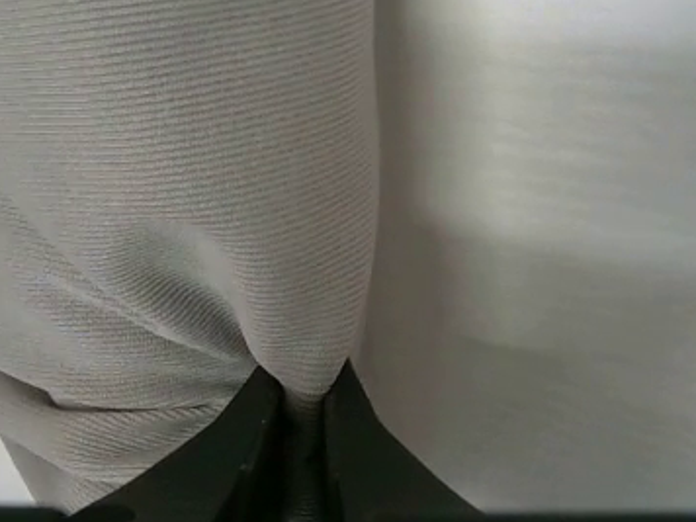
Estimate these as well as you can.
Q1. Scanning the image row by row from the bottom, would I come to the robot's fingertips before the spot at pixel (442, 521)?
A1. No.

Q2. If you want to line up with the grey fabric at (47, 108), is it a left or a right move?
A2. Should be left.

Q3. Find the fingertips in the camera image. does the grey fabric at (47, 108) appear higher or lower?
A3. The grey fabric at (47, 108) is higher in the camera image.

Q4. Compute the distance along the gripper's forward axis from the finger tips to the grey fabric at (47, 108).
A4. I'd say 33 mm.

